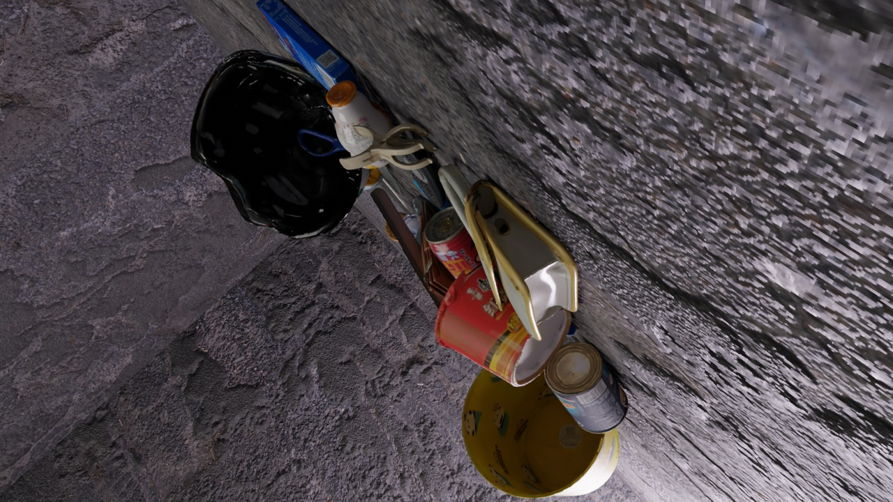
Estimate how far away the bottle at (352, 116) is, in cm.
72.6
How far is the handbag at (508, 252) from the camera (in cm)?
63.3
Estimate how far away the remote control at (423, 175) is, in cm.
74.5
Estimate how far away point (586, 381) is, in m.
0.774
